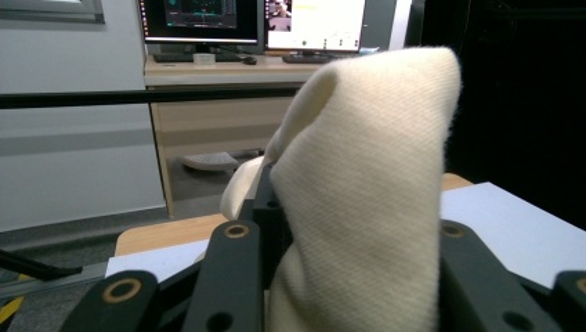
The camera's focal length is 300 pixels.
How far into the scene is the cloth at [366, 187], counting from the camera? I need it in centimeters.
6.1 cm.
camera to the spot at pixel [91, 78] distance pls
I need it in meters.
1.180 m.
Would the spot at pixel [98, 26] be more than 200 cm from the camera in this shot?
Nope.
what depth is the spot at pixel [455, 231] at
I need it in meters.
0.078 m.
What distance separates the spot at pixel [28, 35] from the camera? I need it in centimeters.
106.0 cm.
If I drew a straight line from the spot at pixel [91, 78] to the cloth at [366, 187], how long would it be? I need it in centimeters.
142.8 cm.
